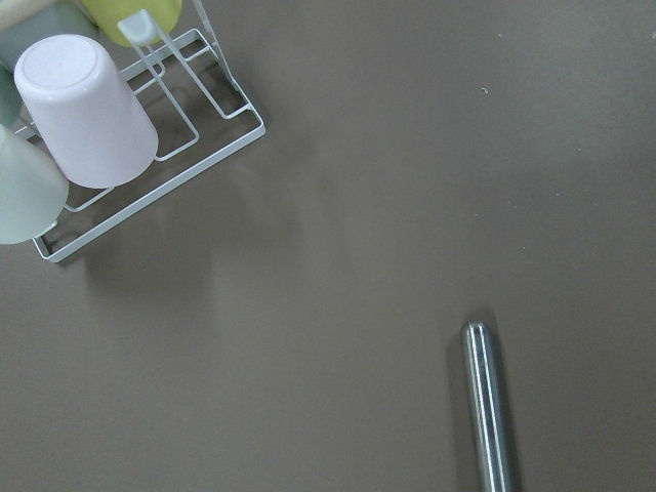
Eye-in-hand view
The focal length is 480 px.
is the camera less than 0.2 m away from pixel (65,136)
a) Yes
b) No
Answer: b)
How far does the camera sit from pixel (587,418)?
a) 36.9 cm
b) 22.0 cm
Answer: a)
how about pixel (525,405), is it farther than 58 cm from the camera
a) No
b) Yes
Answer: a)
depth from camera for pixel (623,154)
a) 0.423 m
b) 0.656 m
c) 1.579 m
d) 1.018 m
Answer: a)
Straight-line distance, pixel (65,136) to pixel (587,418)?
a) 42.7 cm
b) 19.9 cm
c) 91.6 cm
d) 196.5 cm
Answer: a)
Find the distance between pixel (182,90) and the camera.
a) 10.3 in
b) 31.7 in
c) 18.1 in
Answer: c)
